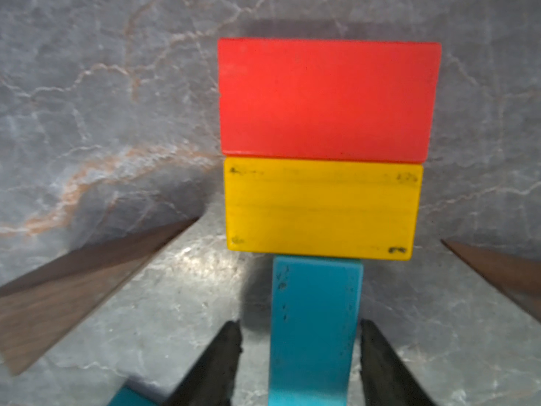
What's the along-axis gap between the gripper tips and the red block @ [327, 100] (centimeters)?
1.2 centimeters
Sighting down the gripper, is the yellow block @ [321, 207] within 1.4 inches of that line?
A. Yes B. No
B.
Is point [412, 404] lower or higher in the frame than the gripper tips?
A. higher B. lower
B.
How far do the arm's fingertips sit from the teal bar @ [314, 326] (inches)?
0.6 inches
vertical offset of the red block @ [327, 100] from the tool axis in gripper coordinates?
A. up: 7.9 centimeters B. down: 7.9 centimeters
A.
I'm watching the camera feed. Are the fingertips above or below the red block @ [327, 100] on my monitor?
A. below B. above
A.
